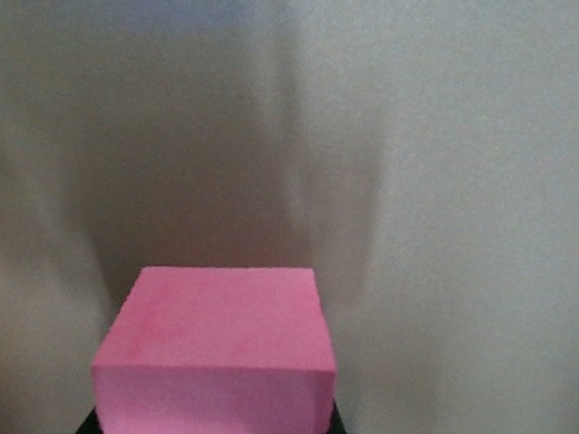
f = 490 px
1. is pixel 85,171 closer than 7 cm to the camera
no
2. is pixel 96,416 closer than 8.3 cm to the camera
no
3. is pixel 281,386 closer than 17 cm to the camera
yes
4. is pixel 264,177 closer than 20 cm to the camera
yes
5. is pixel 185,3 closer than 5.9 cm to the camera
no
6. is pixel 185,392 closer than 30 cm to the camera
yes
